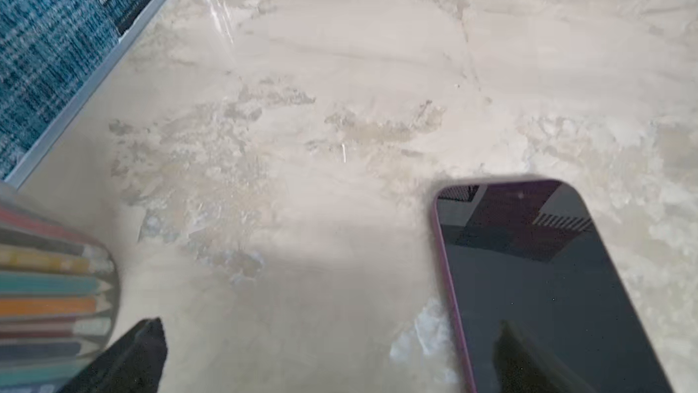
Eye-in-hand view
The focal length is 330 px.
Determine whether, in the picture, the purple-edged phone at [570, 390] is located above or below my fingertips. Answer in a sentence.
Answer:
The purple-edged phone at [570, 390] appears below the fingertips in the picture.
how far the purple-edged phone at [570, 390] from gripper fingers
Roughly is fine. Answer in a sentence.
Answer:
From the end effector fingertips to the purple-edged phone it is 6 centimeters.
